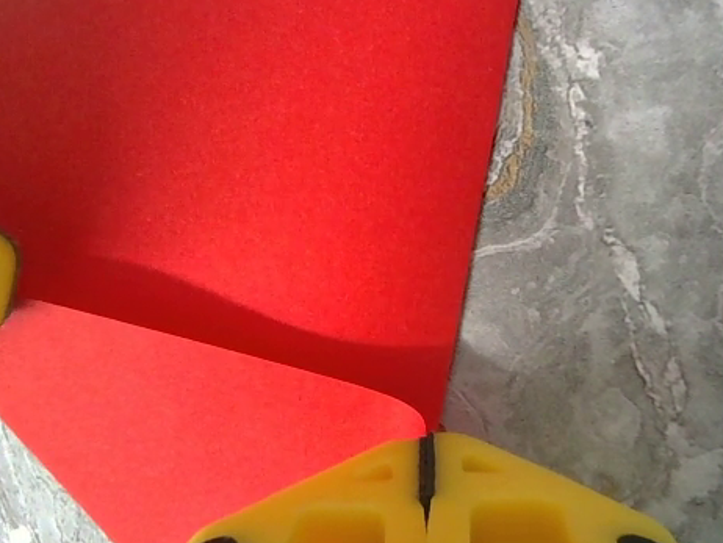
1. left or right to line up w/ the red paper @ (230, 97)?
left
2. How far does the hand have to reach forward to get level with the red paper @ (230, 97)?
4.3 cm
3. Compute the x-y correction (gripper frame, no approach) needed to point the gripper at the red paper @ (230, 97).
left: 3.6 cm; up: 4.7 cm
